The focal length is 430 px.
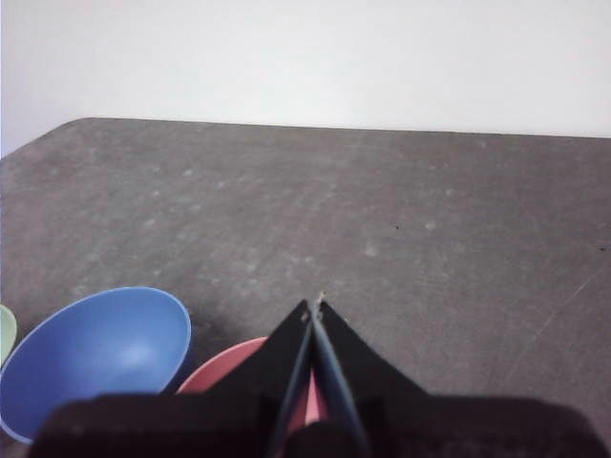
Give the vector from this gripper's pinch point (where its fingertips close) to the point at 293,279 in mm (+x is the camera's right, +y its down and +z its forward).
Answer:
(-24, 30, 372)

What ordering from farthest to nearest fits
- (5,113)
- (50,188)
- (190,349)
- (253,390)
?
(5,113), (50,188), (190,349), (253,390)

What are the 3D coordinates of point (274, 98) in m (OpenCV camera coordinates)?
(-0.074, -0.248, 0.827)

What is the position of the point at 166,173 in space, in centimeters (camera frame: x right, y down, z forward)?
(-24.9, -9.3, 73.3)

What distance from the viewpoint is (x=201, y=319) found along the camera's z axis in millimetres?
460

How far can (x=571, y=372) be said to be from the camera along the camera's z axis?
368 mm

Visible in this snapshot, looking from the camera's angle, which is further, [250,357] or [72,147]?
[72,147]

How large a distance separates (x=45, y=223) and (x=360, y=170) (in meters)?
0.481

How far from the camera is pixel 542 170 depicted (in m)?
0.622

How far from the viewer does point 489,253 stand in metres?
0.494

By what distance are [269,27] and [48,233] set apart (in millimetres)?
486

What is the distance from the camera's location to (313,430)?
6.9 cm

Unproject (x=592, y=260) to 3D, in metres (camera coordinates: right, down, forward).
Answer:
(0.302, 0.036, 0.468)

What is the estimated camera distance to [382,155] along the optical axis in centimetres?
71.0

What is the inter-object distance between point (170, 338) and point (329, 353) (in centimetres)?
34.0

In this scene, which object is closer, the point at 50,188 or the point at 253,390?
the point at 253,390

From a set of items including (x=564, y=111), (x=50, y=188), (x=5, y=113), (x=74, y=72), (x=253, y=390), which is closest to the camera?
(x=253, y=390)

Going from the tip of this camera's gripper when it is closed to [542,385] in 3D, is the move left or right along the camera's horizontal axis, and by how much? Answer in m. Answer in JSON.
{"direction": "right", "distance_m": 0.191}

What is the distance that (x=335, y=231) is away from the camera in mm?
558

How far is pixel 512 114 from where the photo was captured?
709 millimetres

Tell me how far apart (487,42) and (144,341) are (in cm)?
62.7

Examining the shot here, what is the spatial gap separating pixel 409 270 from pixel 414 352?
0.111 m

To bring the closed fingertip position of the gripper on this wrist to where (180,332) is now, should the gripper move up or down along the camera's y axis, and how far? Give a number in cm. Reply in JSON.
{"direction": "down", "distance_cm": 6.4}

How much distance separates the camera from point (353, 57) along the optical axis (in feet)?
2.410

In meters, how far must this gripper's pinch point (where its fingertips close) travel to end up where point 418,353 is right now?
0.305

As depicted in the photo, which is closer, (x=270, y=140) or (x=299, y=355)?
(x=299, y=355)

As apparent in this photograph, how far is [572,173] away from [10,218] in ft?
2.736
